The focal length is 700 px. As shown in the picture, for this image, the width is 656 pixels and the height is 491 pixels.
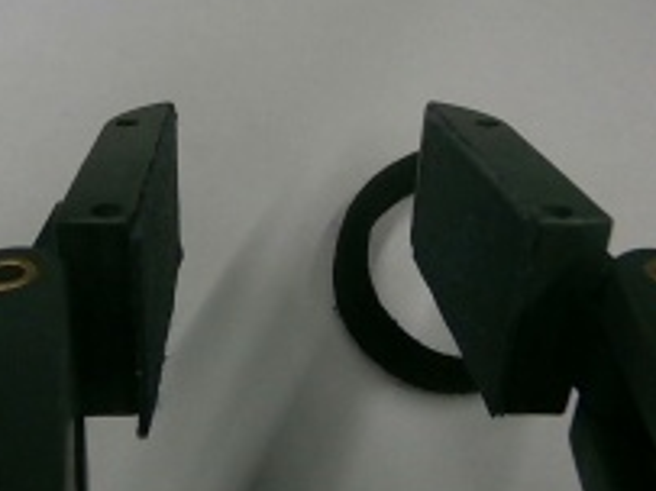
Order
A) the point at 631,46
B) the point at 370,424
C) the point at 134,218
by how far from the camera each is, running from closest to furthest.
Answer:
the point at 134,218 < the point at 370,424 < the point at 631,46

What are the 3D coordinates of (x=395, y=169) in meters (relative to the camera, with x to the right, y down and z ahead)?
(0.012, -0.014, 0.127)

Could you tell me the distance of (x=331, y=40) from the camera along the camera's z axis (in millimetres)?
144

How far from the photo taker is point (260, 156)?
128 millimetres

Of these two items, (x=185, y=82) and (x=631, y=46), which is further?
(x=631, y=46)

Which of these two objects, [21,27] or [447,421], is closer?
[447,421]

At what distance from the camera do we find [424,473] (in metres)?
0.107

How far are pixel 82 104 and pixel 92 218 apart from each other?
0.069 m

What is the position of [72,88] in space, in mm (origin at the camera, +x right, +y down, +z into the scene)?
(-49, -30, 129)

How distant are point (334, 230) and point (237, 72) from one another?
3.9cm

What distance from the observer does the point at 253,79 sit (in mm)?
136

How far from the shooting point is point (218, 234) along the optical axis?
0.392 ft

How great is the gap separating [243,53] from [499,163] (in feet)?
0.237

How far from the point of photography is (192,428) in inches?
4.10

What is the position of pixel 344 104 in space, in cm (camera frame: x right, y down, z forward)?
(0.3, -2.8, 13.7)

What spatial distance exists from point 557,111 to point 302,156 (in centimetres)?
5.4

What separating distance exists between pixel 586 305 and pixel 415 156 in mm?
58

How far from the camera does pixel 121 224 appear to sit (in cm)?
6.7

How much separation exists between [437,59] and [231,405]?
8.3cm

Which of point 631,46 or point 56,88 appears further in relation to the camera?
point 631,46

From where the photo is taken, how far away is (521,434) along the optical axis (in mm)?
112

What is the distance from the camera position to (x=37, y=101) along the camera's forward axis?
12.6 cm

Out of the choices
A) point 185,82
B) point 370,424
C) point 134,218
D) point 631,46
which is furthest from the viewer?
point 631,46
